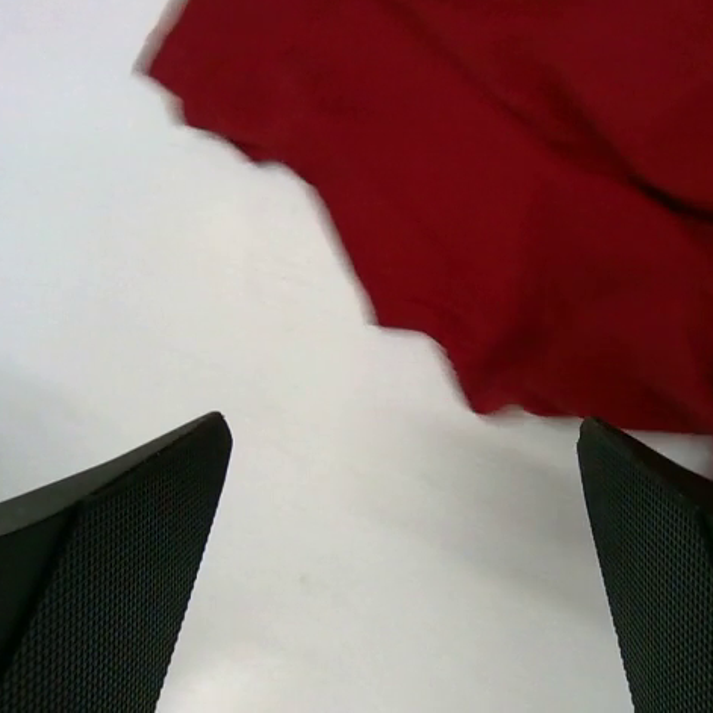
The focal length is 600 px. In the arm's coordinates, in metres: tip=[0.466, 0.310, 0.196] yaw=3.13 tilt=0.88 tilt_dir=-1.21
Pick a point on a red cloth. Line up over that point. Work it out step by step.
Red cloth: at (630, 194)
Where the gripper would land: (547, 366)
Error right in the picture ≈ 0.037 m
Error up in the picture ≈ 0.083 m
Picture right, in the arm's axes = (cos(yaw), sin(yaw)) = (cos(3.13), sin(3.13)) = (-1.000, 0.012)
Picture up, in the arm's axes = (-sin(yaw), cos(yaw)) = (-0.012, -1.000)
Move = error right × picture right + error up × picture up = 0.037 × (-1.000, 0.012) + 0.083 × (-0.012, -1.000) = (-0.038, -0.083) m
Goal = tip + move = (0.466, 0.310) + (-0.038, -0.083) = (0.428, 0.227) m
Length of the move = √((-0.038)² + (-0.083)²) = 0.091 m
Lined up before the move (within 0.02 m)? 0.091 ≥ 0.02, so no
